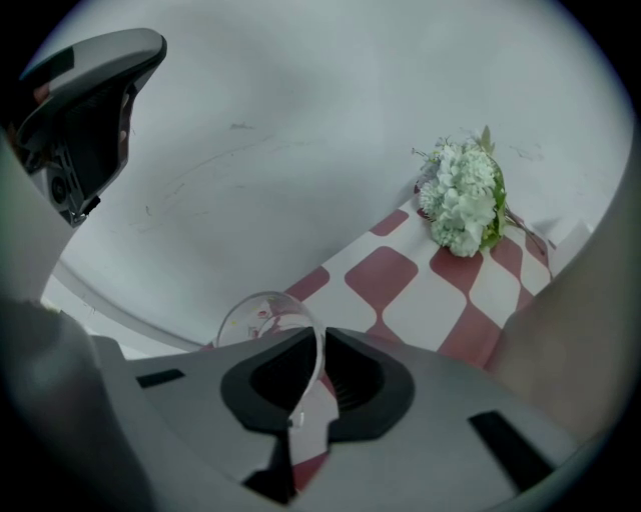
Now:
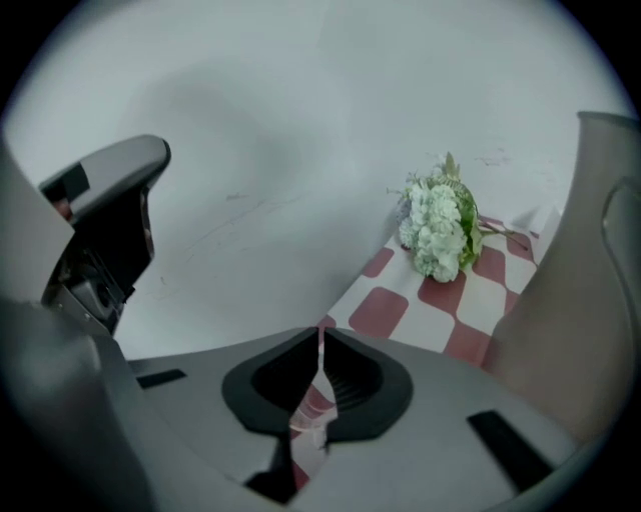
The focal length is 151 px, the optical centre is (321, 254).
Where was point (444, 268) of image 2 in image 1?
[467, 237]
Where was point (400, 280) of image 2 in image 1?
[411, 244]
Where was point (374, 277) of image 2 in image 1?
[382, 236]
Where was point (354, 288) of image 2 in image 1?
[357, 243]
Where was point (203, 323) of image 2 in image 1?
[186, 264]
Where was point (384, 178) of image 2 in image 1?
[408, 143]
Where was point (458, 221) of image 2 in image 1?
[491, 189]
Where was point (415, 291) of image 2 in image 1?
[427, 259]
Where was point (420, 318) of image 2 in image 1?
[429, 288]
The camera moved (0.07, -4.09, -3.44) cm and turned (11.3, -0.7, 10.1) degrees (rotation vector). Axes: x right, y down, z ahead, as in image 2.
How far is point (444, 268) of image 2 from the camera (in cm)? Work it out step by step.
Match in image 1: (467, 237)
Lens distortion: too large to triangulate
Estimated depth ≈ 17.7 cm
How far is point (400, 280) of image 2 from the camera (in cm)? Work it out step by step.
Match in image 1: (411, 244)
Lens distortion: too large to triangulate
Estimated depth ≈ 23.1 cm
